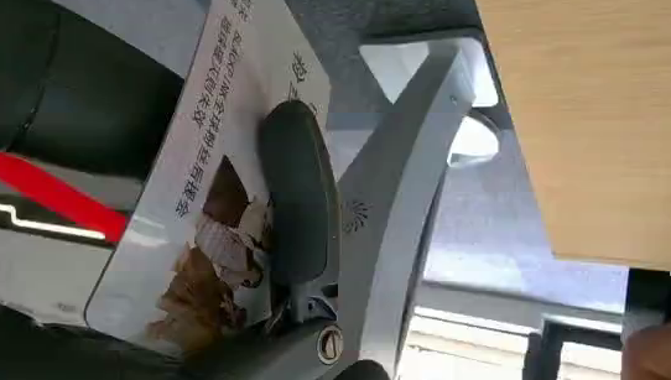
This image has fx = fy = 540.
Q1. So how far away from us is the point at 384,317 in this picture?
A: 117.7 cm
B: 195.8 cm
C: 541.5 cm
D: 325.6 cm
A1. A

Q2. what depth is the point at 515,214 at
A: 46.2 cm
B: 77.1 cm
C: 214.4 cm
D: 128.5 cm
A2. C

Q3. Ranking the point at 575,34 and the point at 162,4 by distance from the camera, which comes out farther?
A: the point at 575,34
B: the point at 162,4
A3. B

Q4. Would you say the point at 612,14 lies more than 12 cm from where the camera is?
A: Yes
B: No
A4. A

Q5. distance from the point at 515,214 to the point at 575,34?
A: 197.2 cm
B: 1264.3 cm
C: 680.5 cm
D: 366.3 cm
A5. A

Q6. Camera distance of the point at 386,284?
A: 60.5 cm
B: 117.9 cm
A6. B

